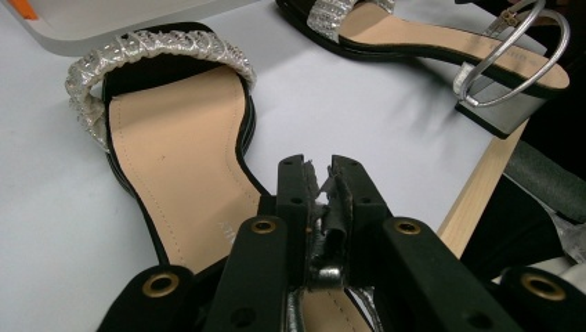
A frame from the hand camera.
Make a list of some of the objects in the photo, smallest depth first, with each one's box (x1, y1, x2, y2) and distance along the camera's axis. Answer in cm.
- beige and black sandal: [65, 22, 370, 332]; 17.1 cm
- beige and black sandal: [276, 0, 569, 108]; 26.5 cm

